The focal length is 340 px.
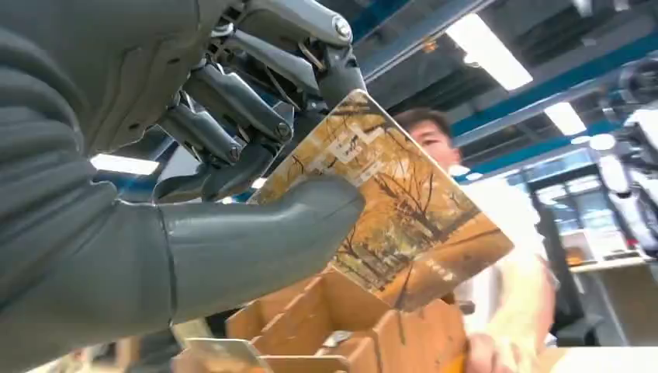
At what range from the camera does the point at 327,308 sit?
0.295 m

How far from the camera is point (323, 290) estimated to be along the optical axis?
29.6 centimetres
